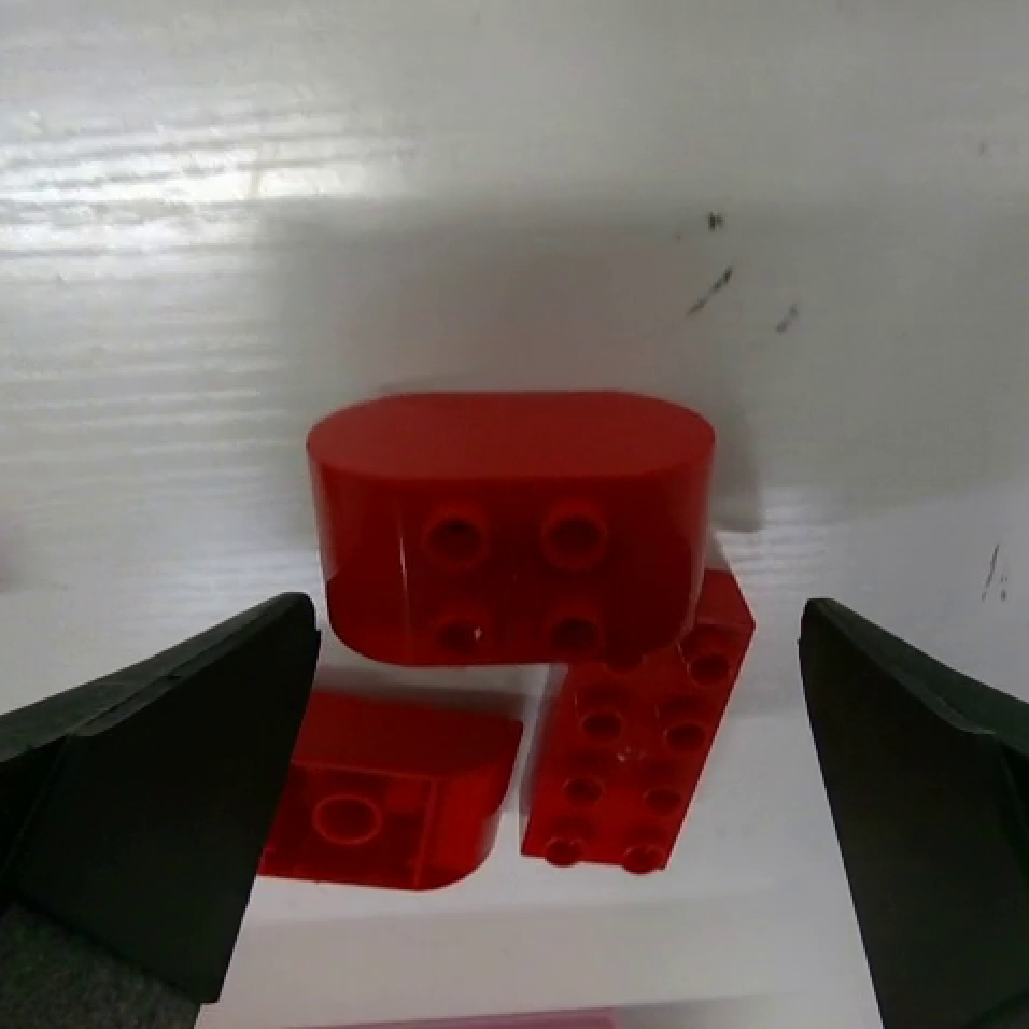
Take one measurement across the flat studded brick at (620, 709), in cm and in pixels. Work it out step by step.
True size ≈ 3.1 cm
Endpoints: (558, 686), (713, 744)
Size in the image = sqrt((713 - 558)^2 + (744 - 686)^2) = 165 px
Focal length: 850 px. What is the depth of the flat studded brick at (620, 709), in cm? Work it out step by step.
Depth = focal length * true size / size in the image = 850 * 3.1 / 165 = 16.0 cm
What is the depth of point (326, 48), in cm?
12.3
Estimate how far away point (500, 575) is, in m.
0.120
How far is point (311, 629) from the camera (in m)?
0.147
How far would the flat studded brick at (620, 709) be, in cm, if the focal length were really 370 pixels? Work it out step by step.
Depth = focal length * true size / size in the image = 370 * 3.1 / 165 = 7.0 cm
